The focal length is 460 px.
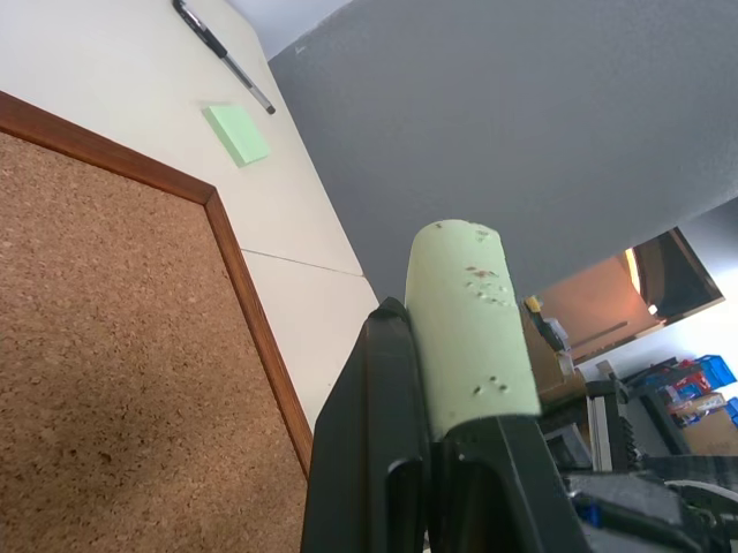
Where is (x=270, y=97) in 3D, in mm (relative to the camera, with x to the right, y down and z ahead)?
(-130, -242, 588)

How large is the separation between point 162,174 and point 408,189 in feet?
1.588

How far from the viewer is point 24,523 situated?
0.382 ft

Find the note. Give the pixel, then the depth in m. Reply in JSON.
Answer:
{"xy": [236, 134], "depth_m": 0.390}

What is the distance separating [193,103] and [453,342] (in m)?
0.362

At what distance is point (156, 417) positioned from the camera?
0.169 m

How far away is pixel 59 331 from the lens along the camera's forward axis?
0.496ft

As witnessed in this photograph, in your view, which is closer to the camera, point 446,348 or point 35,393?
point 446,348

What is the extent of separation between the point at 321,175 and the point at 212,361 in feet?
1.800

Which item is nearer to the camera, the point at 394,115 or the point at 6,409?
the point at 6,409

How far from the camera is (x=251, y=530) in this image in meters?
0.184

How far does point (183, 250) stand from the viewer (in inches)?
9.41

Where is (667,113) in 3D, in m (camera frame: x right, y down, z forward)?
(0.431, -0.243, 0.642)

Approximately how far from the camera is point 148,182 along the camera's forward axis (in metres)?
0.237

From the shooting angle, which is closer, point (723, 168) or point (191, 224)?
point (191, 224)

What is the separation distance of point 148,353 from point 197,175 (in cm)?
16.2

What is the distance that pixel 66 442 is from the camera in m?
0.135

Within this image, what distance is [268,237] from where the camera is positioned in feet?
1.190
